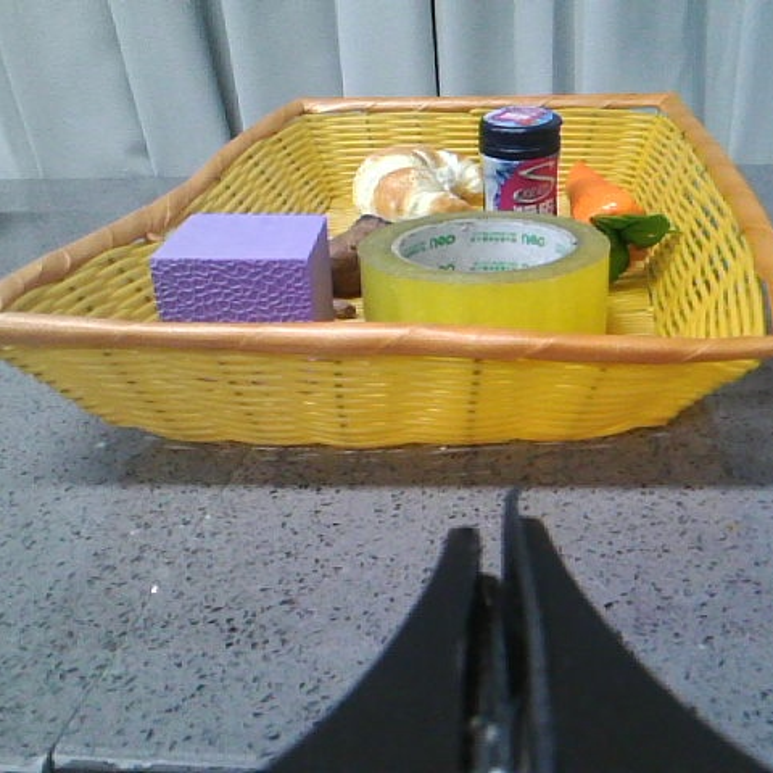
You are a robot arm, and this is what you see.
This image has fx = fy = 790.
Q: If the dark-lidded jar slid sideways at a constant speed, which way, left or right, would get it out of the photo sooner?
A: right
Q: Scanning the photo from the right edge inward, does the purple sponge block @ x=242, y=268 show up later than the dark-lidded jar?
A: yes
